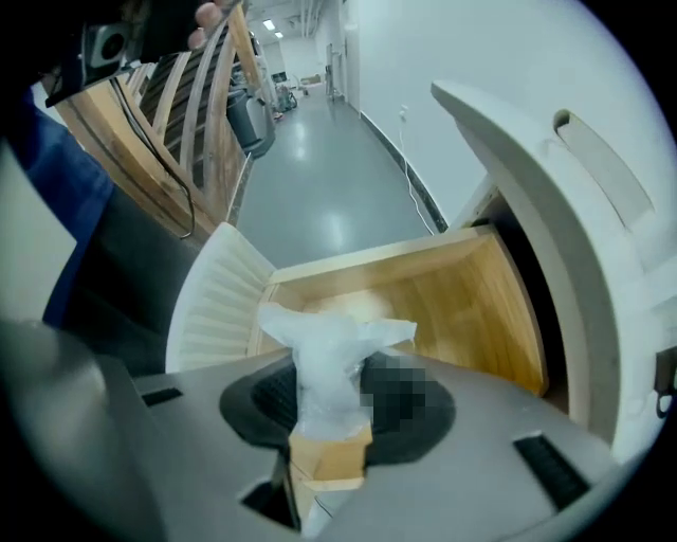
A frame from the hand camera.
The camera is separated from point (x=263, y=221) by 42.4 inches.
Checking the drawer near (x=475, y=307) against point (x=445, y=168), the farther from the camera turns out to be point (x=445, y=168).
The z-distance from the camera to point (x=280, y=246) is 38.5 inches.
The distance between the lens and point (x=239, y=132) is 44.4 inches.
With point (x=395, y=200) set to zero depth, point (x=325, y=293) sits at -30.7 inches.
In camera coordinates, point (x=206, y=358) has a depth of 3.5 inches.
